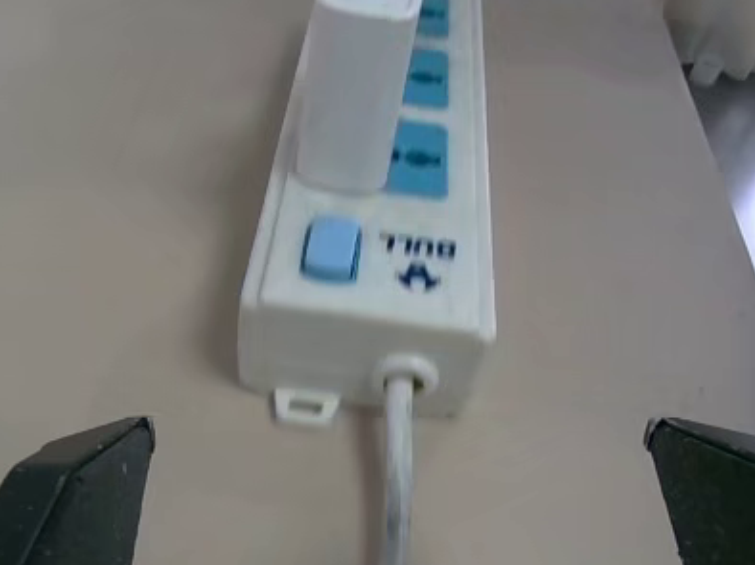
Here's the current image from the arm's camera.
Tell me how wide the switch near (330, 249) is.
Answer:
13 millimeters
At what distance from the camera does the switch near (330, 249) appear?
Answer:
167 millimeters
